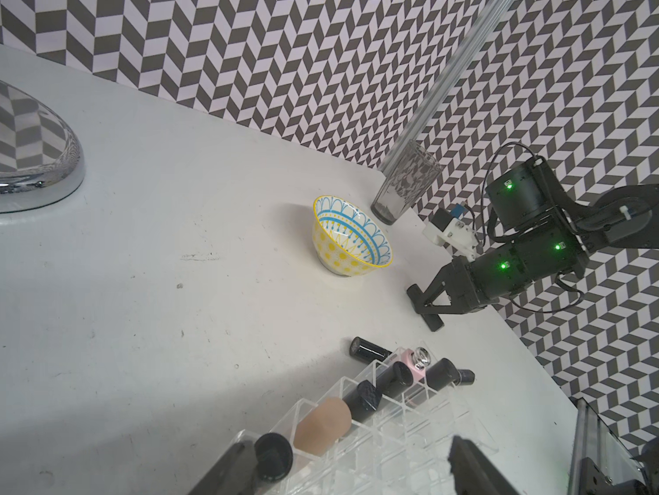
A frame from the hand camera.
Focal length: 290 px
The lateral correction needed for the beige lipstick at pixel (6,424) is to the left.
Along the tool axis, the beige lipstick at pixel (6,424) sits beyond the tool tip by 1.6 inches.
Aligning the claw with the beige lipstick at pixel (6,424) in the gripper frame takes 6.7 inches left and 1.6 inches down.
